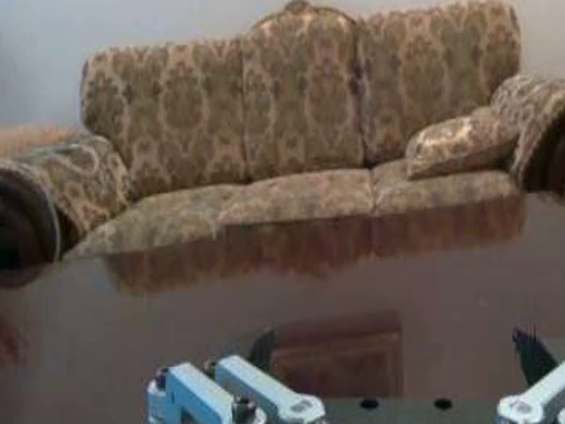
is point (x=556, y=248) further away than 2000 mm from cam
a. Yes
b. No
b
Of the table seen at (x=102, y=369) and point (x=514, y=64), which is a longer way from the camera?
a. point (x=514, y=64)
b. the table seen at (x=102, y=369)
a
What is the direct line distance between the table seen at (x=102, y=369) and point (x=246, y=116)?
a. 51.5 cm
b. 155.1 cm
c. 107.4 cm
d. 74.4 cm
b
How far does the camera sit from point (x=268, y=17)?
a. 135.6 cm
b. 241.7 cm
b
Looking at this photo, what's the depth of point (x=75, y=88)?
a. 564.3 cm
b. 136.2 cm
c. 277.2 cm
c
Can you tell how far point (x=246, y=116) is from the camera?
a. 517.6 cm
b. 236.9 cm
b
